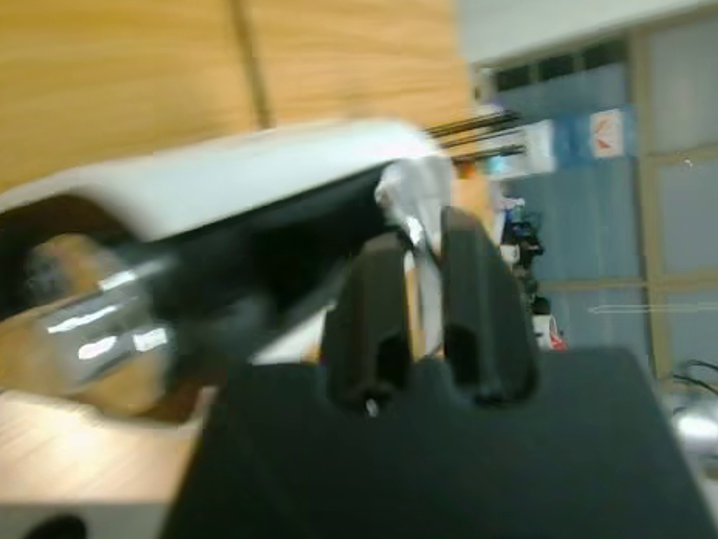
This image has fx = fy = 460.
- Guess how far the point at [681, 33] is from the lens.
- 1.89 m
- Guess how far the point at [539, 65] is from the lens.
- 2.21 m
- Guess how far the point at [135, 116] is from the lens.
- 0.36 m
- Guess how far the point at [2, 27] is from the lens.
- 0.29 m
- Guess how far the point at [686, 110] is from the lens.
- 2.01 m
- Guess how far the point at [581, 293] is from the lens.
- 2.61 m
